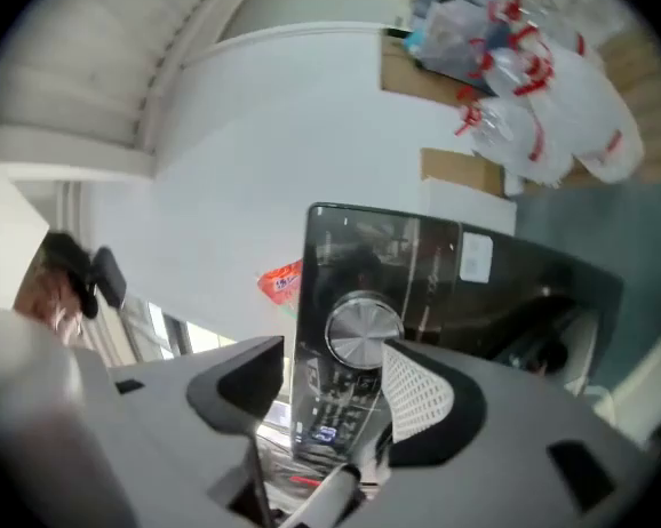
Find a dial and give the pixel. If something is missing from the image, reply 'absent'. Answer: (360,329)
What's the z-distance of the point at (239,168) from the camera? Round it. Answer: 88 cm
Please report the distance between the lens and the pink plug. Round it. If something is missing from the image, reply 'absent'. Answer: absent
